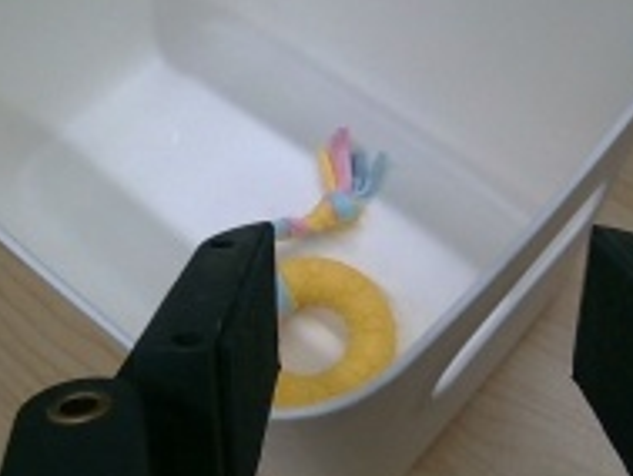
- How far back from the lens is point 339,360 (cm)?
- 29.3 cm.
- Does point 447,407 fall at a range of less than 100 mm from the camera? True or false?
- False.
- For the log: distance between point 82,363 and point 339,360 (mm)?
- 112 mm.
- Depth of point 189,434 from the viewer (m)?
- 0.076 m.
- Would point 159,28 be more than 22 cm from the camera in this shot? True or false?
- True.
